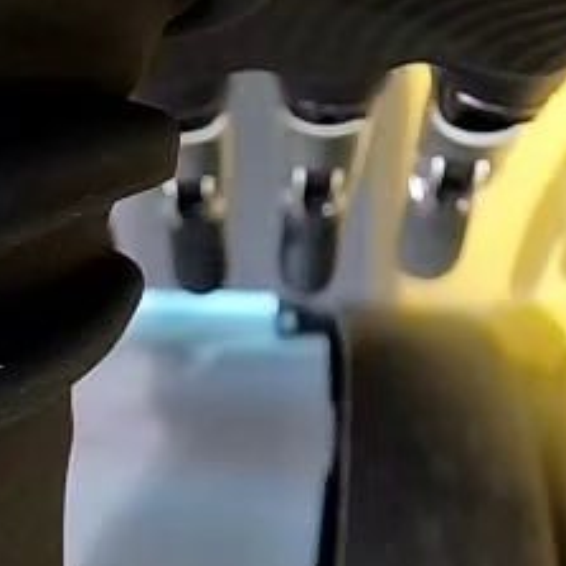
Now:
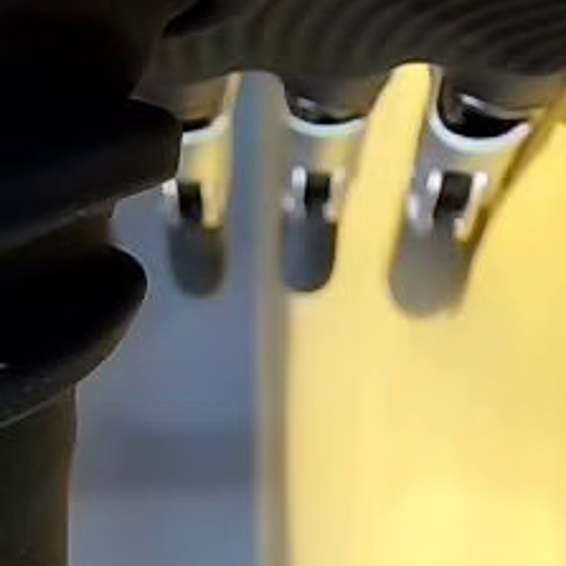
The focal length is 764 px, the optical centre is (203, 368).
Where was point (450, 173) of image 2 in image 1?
on the gripper
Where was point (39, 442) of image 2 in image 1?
on the gripper
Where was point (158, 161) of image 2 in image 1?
on the gripper
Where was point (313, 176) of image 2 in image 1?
on the gripper
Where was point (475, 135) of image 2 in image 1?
on the gripper
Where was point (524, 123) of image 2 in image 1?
on the gripper
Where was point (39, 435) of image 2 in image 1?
on the gripper
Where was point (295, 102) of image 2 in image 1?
on the gripper
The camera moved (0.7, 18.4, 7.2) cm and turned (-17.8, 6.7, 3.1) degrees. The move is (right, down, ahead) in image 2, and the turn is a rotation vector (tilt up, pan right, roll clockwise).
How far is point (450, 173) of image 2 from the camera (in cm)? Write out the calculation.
Same point in image 1: it moves with the camera, so can't triangulate
Depth by eye ~ 15.0 cm
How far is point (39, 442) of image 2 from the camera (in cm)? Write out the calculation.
Same point in image 1: it moves with the camera, so can't triangulate
Depth by eye ~ 8.5 cm
